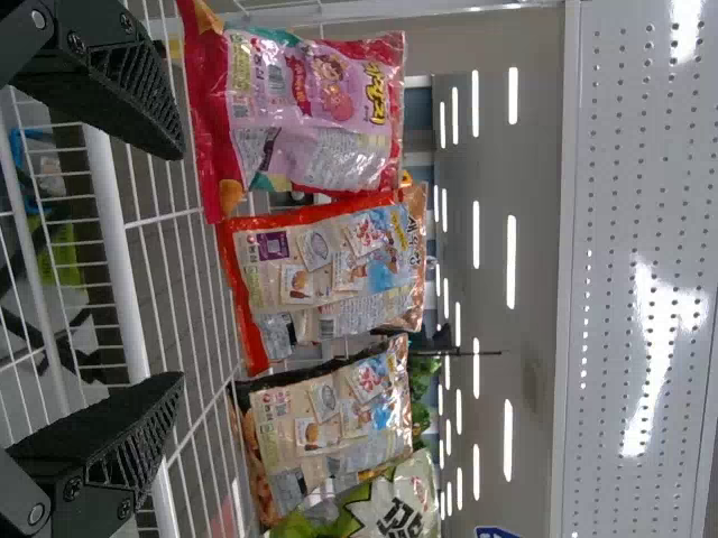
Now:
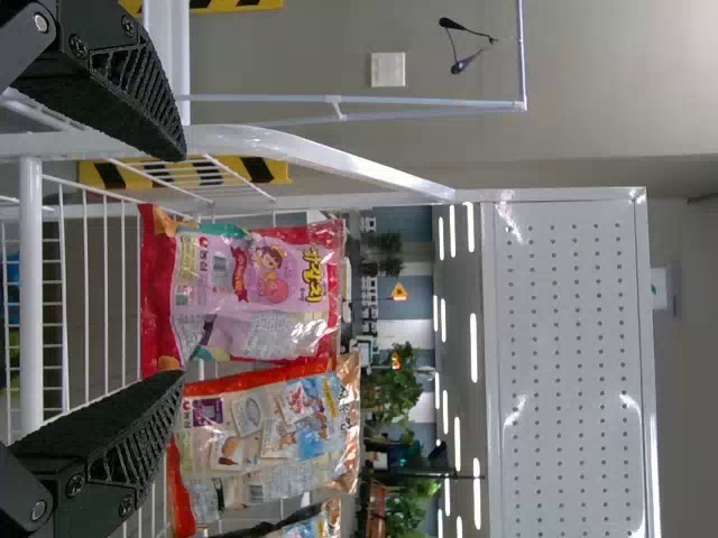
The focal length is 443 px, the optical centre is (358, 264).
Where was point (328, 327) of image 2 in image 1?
[390, 157]
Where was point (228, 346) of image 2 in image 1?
[291, 172]
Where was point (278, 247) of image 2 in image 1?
[337, 56]
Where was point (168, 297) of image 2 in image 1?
[225, 108]
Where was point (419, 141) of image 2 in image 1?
out of view
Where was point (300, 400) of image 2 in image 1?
[368, 233]
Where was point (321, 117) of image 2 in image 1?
out of view
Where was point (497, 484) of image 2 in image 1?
[565, 315]
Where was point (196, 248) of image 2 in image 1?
[249, 50]
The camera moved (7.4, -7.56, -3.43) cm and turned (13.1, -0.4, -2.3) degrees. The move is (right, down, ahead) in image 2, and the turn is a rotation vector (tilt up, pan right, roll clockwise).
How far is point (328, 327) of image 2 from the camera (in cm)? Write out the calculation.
Same point in image 1: (390, 157)
Lens distortion: small
Corrected for the turn = (390, 157) rotated by (-13.1, 0.4, 2.3) degrees = (394, 262)
Shift in x = 394 - 328 = 66 px
Pixels from centre = 394 - 358 = 36 px
Depth = (focal length × move right - pixels from centre × move ahead) / shift = (443 × 7.4 - 36 × (-3.43)) / 66 = (3278.2 - (-123.48)) / 66 = 3401.68 / 66 = 51.5 cm
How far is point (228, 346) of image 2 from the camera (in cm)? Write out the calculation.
Same point in image 1: (291, 172)
Lens distortion: small
Corrected for the turn = (291, 172) rotated by (-13.1, 0.4, 2.3) degrees = (297, 272)
Shift in y = 272 - 346 = -74 px
Pixels from centre = 272 - 264 = 8 px
Depth = (focal length × move down - pixels from centre × move ahead) / shift = (443 × (-7.56) - 8 × (-3.43)) / (-74) = (-3349.08 - (-27.44)) / (-74) = -3321.64 / (-74) = 44.9 cm
